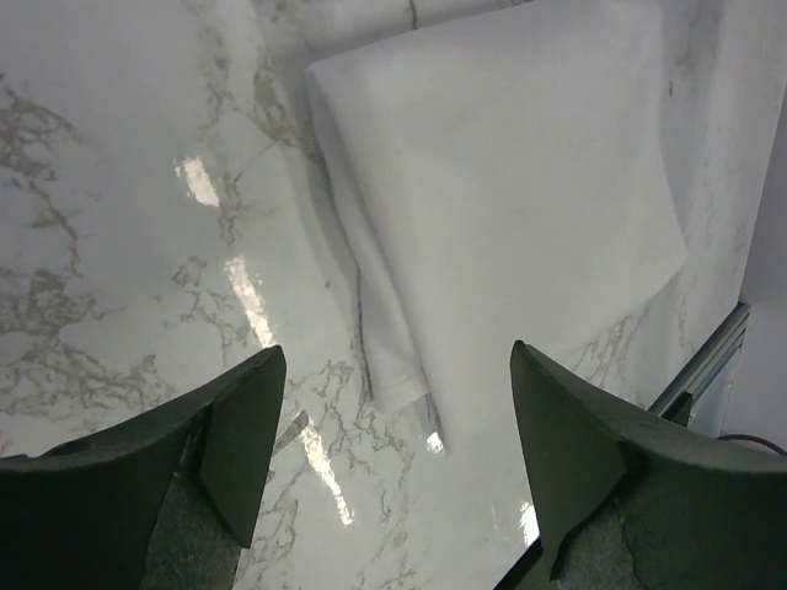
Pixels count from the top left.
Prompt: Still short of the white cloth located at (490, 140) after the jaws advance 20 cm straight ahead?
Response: No.

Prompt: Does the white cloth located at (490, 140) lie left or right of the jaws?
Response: right

